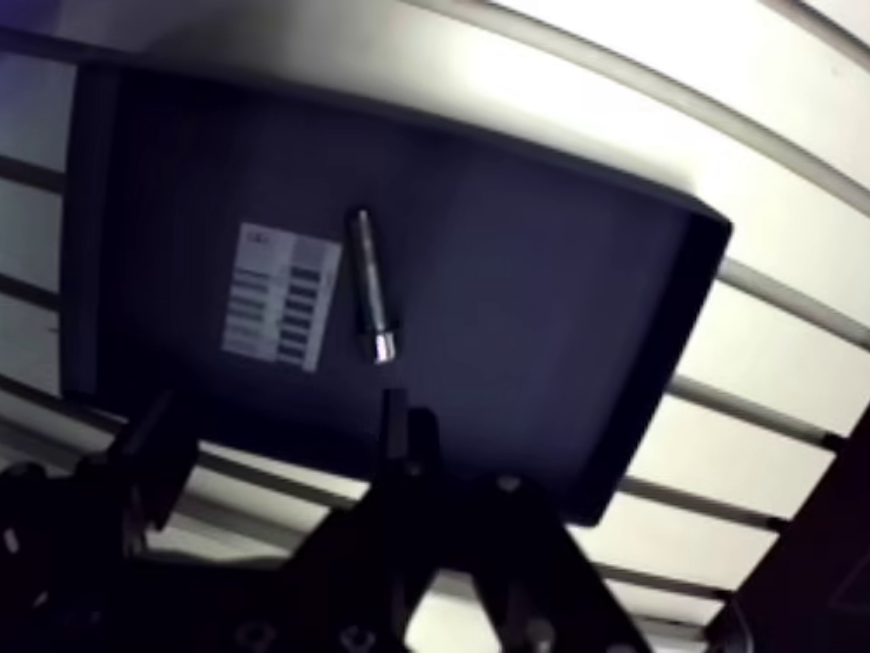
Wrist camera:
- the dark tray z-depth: 22 cm
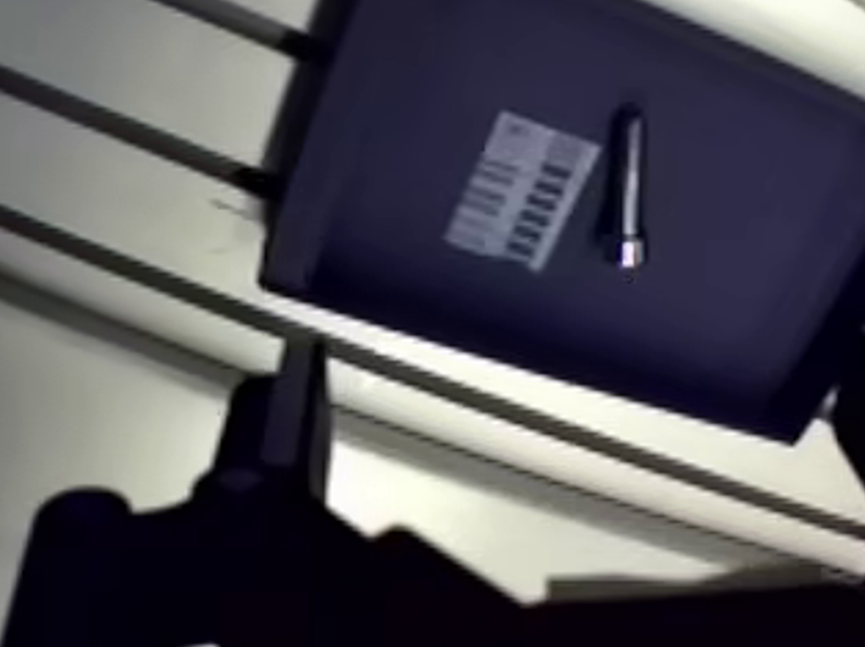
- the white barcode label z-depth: 35 cm
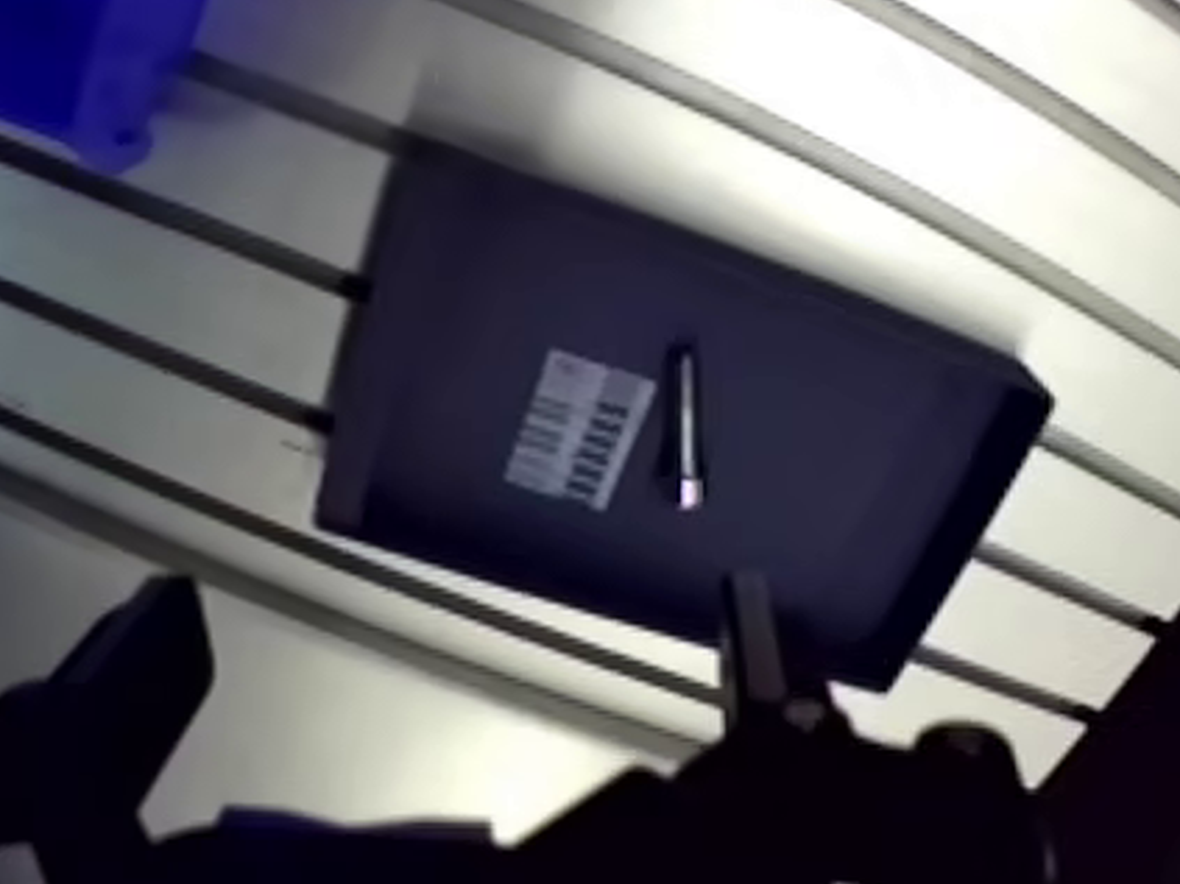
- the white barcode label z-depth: 34 cm
